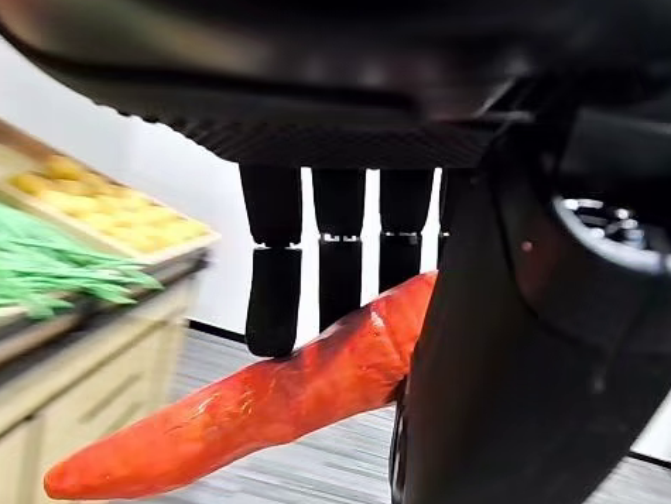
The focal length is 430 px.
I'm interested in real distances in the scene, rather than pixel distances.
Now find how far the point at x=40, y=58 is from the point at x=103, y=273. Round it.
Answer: 23 inches
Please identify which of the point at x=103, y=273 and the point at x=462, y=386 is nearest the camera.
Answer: the point at x=462, y=386
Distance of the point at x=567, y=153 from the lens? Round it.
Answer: 2 inches
